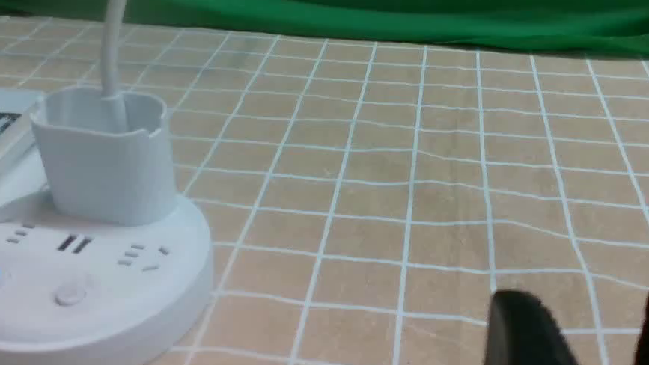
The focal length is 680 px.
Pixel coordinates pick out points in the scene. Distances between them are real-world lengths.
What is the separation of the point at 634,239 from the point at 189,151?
0.957ft

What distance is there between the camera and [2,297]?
0.307 meters

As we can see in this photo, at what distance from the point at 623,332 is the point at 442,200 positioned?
0.433 feet

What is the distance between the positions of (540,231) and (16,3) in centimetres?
57.4

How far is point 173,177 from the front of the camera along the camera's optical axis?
361mm

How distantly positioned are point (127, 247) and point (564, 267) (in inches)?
9.20

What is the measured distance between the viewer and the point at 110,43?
341 millimetres

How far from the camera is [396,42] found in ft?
2.120

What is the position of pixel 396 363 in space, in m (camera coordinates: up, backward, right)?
(-0.084, -0.321, 0.034)

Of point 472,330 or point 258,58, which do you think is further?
point 258,58

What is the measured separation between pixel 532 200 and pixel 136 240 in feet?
0.796

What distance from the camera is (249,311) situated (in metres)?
0.345

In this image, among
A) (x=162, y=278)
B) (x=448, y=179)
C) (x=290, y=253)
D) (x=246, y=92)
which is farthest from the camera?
(x=246, y=92)

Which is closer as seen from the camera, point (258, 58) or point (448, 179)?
point (448, 179)

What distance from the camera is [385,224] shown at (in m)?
0.407

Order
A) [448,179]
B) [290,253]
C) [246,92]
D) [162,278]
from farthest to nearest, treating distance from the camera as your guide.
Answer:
1. [246,92]
2. [448,179]
3. [290,253]
4. [162,278]

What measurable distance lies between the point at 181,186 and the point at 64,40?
0.979 ft

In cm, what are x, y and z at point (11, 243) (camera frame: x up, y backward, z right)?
(-3.0, -34.0, -15.5)

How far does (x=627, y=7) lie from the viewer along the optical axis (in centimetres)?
61.0

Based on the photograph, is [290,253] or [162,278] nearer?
[162,278]

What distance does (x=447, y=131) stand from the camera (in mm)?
503

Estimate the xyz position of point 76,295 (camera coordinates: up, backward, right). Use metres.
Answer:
(-0.050, -0.306, -0.110)

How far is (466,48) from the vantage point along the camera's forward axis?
0.631 meters
